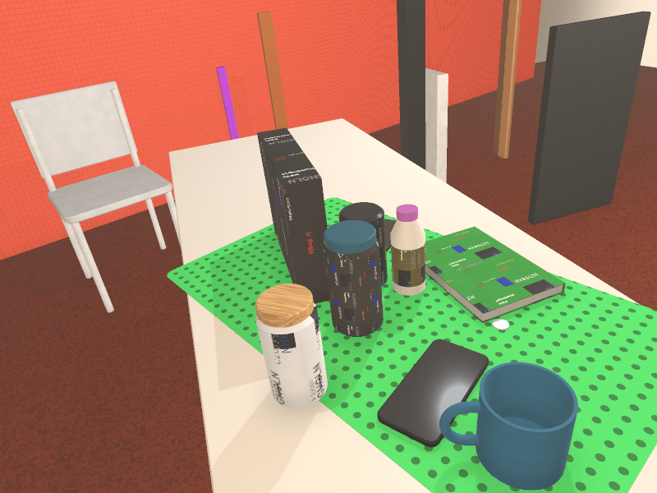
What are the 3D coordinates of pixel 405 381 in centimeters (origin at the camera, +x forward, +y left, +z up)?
(54.9, -8.8, -15.5)

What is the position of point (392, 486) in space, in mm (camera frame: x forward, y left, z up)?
(448, -60, -226)

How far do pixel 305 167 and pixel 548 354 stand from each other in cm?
39.0

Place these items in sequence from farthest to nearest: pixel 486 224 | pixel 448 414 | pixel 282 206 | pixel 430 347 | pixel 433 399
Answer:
pixel 486 224, pixel 282 206, pixel 430 347, pixel 433 399, pixel 448 414

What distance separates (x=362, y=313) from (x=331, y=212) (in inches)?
15.83

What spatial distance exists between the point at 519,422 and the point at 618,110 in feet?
7.189

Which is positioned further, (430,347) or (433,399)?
(430,347)

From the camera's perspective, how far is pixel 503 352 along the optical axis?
584mm

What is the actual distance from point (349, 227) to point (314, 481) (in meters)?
0.290

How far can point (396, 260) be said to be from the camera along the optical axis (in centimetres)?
68.6

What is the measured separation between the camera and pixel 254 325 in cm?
68.1

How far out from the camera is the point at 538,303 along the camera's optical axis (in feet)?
2.159

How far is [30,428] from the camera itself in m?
1.532

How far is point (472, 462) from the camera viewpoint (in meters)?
0.461

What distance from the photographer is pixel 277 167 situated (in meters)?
0.670

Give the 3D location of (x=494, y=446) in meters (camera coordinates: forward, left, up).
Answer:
(0.428, -0.149, -0.179)

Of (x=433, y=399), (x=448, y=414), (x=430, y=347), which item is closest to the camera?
(x=448, y=414)

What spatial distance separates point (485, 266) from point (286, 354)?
1.213ft

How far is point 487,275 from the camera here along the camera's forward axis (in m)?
0.700

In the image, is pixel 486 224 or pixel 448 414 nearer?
pixel 448 414

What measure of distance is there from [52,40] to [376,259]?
2563 millimetres

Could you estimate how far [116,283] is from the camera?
2.259 metres
